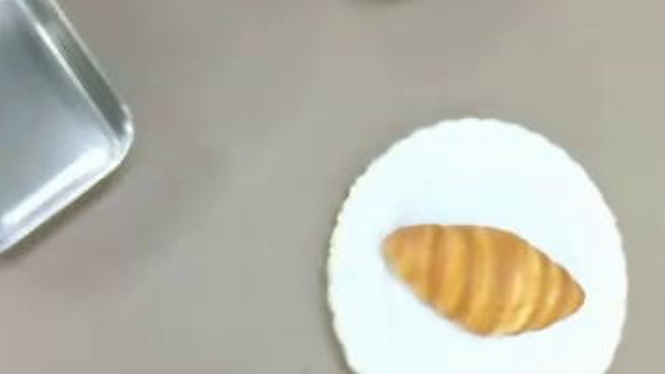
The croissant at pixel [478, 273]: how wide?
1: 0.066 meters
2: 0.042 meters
1
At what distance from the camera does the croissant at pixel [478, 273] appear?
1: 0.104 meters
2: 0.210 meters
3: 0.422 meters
3
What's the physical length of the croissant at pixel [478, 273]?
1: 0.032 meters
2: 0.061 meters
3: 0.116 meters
3
